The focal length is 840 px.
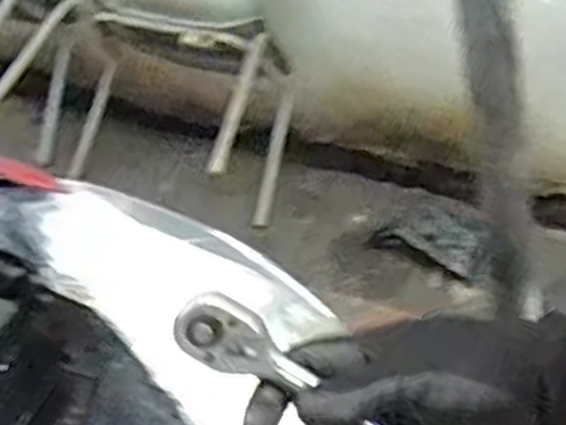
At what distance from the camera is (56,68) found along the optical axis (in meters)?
2.427

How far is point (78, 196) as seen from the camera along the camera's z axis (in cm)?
69.5

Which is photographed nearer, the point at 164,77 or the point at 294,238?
the point at 294,238

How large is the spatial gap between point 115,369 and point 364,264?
1472 mm

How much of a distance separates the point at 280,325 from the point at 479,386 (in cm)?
29.1

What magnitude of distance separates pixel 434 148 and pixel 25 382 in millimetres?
1788

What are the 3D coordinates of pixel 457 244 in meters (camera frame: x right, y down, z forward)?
(0.416, 0.077, 1.992)

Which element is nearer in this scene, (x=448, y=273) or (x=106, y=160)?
(x=448, y=273)

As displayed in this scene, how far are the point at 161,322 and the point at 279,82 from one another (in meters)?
1.444

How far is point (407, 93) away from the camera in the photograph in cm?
227.1

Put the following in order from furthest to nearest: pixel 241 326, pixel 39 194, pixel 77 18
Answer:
1. pixel 77 18
2. pixel 39 194
3. pixel 241 326

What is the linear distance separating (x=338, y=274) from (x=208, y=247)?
1.370m

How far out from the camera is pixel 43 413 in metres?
0.698

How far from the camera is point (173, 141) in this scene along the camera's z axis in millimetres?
2424

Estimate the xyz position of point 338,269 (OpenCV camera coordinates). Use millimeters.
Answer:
(133, 139, 2038)

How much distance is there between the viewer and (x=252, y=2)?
2.003 meters

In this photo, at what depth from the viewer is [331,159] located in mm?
2444

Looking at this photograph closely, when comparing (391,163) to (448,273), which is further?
(391,163)

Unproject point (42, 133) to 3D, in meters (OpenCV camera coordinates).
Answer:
(-0.689, -0.227, 2.477)

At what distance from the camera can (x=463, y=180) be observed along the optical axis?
2346 millimetres

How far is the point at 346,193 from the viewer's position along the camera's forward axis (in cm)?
228.8

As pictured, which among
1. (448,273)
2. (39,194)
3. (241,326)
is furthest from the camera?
(448,273)

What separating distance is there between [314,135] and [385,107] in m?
0.230
